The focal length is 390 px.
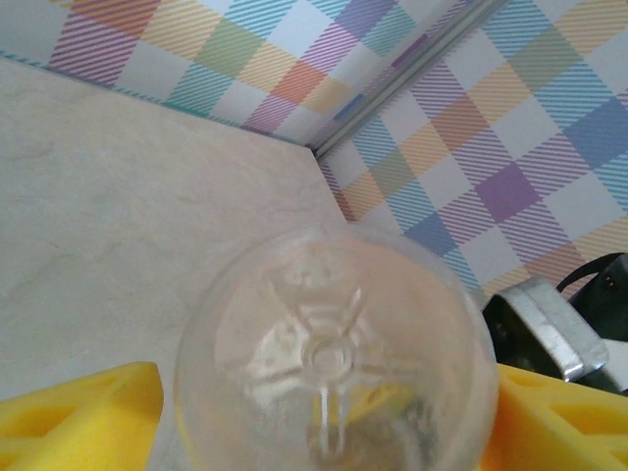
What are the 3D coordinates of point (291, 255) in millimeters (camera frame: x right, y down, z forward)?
(-4, 4, 91)

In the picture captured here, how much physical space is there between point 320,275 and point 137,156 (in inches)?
20.22

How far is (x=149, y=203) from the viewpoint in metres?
0.497

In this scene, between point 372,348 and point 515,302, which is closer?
point 372,348

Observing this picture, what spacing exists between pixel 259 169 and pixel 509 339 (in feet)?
1.997

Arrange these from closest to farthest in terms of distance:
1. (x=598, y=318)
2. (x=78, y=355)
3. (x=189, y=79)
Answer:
(x=598, y=318), (x=78, y=355), (x=189, y=79)

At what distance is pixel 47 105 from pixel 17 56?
8.7cm

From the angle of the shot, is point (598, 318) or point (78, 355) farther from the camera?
point (78, 355)

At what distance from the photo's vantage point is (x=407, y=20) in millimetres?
723

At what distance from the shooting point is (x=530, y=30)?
0.709 m

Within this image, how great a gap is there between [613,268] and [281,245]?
0.214 metres

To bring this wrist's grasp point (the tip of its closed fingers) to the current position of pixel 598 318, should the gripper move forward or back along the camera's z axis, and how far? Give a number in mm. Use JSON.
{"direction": "forward", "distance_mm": 115}

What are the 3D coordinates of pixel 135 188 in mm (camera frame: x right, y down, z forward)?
(-222, -62, 494)

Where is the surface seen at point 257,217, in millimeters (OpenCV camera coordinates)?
(-85, -32, 644)

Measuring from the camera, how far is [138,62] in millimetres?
565

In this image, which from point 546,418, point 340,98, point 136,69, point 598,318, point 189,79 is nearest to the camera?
point 546,418

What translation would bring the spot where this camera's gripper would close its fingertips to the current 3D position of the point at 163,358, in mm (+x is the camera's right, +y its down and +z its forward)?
(-153, 93, 310)

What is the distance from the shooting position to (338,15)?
2.117 feet

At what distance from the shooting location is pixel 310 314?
83 millimetres

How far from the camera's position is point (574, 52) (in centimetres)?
66.8

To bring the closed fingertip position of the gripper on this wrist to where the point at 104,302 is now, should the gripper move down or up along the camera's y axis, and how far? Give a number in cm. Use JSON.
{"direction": "down", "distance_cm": 3.2}

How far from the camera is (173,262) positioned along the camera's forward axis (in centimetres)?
47.6

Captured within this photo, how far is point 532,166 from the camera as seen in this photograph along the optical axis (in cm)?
70.9

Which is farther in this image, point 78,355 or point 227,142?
point 227,142

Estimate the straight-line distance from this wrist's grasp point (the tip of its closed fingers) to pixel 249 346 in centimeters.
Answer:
2.2

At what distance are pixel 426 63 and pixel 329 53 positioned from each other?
233mm

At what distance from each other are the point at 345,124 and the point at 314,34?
0.282 m
